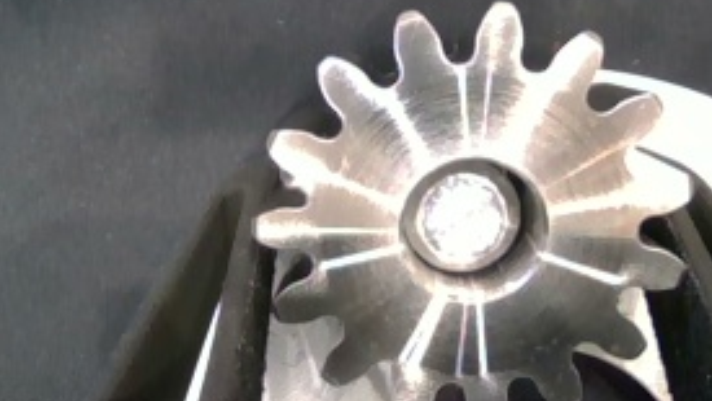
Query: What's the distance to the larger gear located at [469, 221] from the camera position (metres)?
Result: 0.101 metres
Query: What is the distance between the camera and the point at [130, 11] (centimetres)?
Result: 13.3 centimetres
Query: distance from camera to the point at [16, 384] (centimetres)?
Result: 14.6 centimetres
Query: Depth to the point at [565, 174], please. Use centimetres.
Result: 9.8 centimetres
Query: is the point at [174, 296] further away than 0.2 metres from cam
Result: No
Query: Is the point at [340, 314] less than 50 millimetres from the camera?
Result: No
